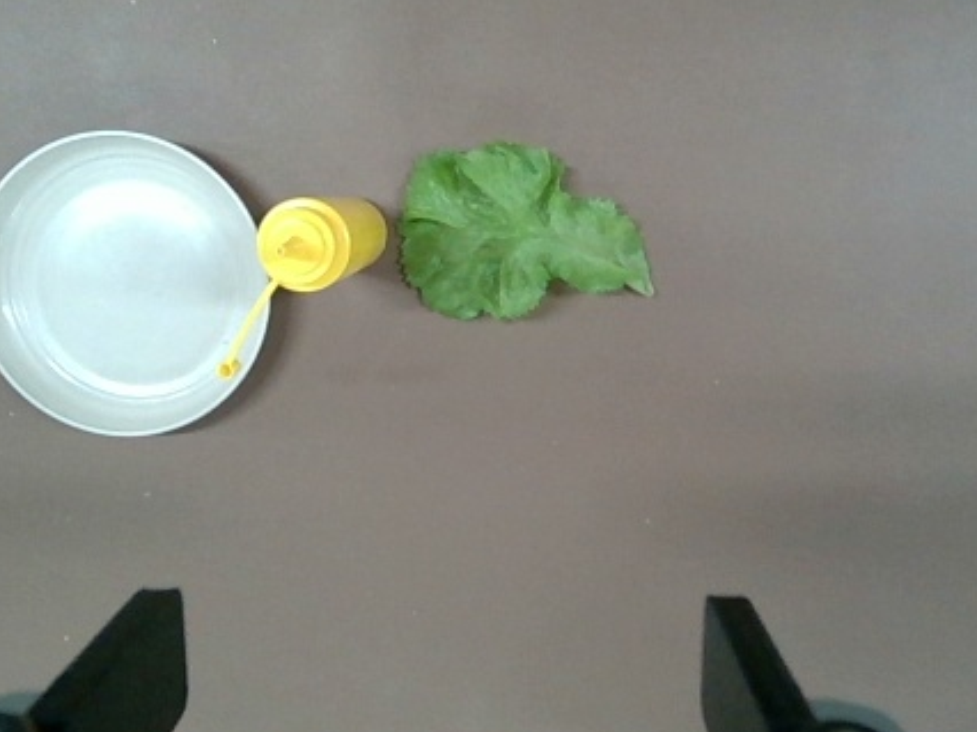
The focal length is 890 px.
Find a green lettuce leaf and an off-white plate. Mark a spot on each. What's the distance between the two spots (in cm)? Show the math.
Green lettuce leaf: pixel (491, 230), depth ≈ 56.0 cm
Off-white plate: pixel (115, 267), depth ≈ 58.5 cm
Difference in the image plane ≈ 25.0 cm
Depth difference = 58.5 - 56.0 = 2.5 cm
Total distance = sqrt(difference in the image plane^2 + depth difference^2) = sqrt(25.0^2 + 2.5^2) = 25.1 cm
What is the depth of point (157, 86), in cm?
57.9
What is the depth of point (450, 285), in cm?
56.8
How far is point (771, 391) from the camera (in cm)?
58.3
